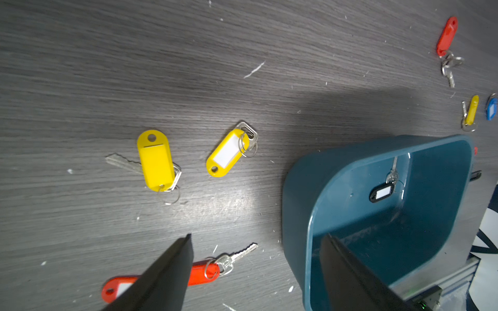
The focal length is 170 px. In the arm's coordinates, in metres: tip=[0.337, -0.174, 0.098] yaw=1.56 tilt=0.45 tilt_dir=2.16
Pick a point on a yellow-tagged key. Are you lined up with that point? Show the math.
Yellow-tagged key: pixel (153, 145)
Where the gripper would land: (221, 187)
Offset right in the image ≈ -0.053 m
Offset up in the image ≈ 0.044 m
Image right, in the arm's axes = (cos(yaw), sin(yaw)) = (cos(1.56), sin(1.56)) = (0.011, 1.000)
Image up, in the arm's axes = (-sin(yaw), cos(yaw)) = (-1.000, 0.011)
Move = offset right × image right + offset up × image up = -0.053 × (0.011, 1.000) + 0.044 × (-1.000, 0.011) = (-0.045, -0.053) m
Target = tip + move = (0.337, -0.174) + (-0.045, -0.053) = (0.292, -0.227) m
Length of the move = √((-0.045)² + (-0.053)²) = 0.070 m
Lined up (within 0.02 m)? 0.070 ≥ 0.02, so no
